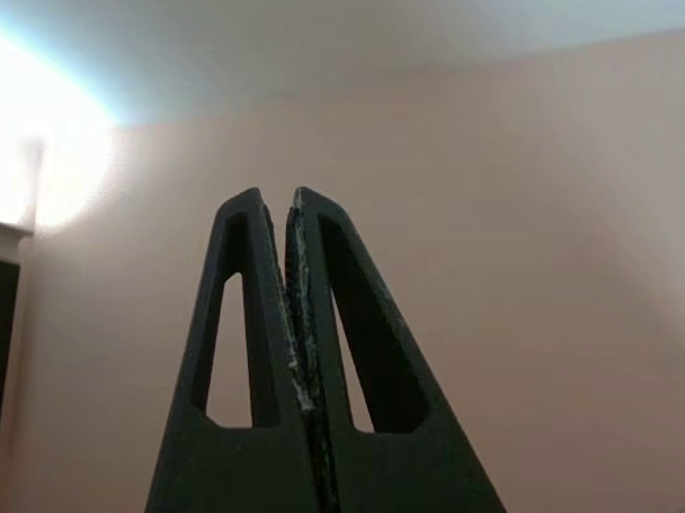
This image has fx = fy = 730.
distance from camera to pixel (523, 323):
2.29 meters
measured distance pixel (578, 132) to pixel (523, 323):
0.60 meters
camera depth of the pink wall at (522, 228):
2.34 meters
camera depth of pixel (223, 12):
2.12 meters
distance between pixel (223, 12) and the pink wall at (522, 228):
1.12 meters
pixel (578, 132) depth estimate:
2.32 meters
direct distance pixel (234, 154)–pixel (606, 153):
1.28 meters
